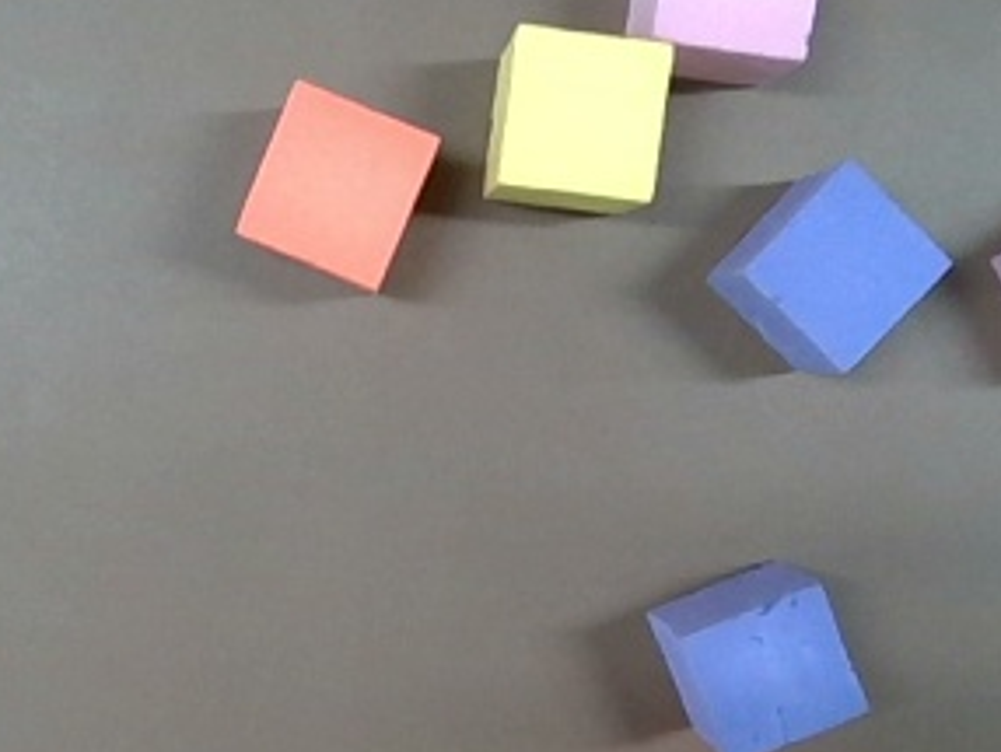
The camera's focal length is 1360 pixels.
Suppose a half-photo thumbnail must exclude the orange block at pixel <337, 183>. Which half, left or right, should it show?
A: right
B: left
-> A: right
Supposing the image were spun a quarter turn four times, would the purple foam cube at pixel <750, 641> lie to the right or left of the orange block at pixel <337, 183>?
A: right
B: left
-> A: right
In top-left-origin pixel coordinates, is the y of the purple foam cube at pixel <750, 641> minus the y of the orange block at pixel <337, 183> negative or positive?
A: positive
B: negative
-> A: positive
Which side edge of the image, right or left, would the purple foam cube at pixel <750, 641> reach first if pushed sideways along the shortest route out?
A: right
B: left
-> A: right
